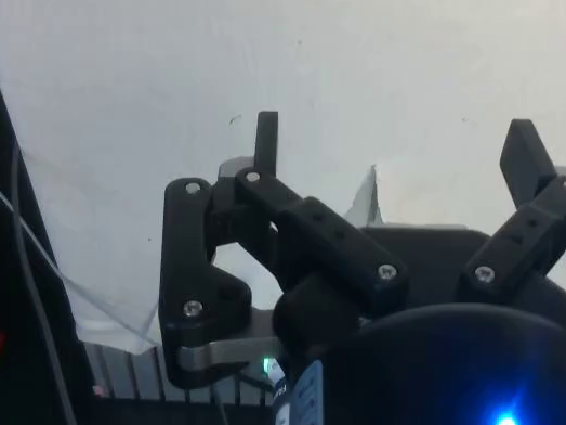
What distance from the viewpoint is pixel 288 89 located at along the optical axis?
2.078 ft

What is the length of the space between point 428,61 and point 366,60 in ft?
0.184

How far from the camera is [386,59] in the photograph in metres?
0.603

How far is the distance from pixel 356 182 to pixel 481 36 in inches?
8.04

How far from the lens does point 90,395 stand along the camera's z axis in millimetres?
1097

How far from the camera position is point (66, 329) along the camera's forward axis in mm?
1000

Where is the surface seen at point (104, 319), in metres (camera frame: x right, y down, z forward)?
(-0.250, 0.150, 0.936)

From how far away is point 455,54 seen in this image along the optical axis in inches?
23.42

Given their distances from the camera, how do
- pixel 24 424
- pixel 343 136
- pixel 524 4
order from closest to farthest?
pixel 524 4, pixel 343 136, pixel 24 424

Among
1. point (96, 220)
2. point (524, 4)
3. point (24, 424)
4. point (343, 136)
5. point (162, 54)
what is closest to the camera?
point (524, 4)

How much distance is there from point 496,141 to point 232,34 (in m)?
0.282

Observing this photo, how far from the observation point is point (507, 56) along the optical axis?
59.3 centimetres

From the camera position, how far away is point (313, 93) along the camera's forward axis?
635 mm

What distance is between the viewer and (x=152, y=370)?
3.374 ft

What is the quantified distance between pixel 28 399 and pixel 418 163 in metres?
0.836

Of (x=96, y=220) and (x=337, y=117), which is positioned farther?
(x=96, y=220)

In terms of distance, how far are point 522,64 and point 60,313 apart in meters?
0.726

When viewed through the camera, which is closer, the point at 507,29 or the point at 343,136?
the point at 507,29

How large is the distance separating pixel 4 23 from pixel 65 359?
0.604m

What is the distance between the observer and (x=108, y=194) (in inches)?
29.75

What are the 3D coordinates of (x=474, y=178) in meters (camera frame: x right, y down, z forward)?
(0.205, -0.036, 0.698)

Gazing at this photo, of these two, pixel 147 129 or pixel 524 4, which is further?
pixel 147 129

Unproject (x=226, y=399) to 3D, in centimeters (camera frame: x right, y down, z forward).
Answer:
(-9.2, 30.7, 108.7)
